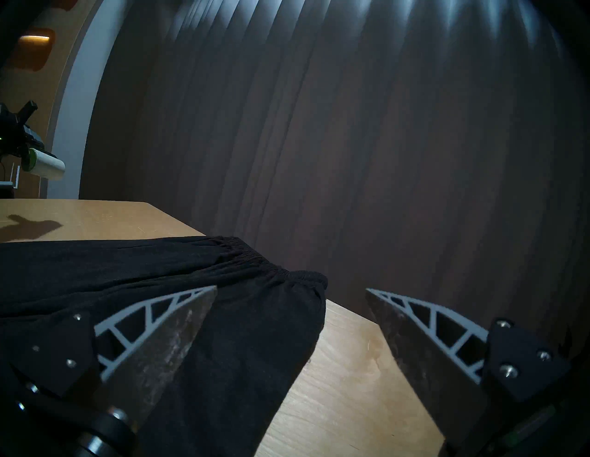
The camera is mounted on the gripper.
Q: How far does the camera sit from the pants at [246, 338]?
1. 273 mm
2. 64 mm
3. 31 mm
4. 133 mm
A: 1.
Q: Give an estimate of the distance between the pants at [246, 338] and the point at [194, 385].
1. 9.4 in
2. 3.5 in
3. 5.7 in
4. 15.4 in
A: 2.
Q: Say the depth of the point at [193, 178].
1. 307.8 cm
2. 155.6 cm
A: 2.
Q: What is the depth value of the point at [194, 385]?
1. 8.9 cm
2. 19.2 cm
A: 2.
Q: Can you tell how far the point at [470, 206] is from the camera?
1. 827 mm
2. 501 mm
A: 1.
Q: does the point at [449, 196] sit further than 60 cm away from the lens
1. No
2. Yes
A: 2.
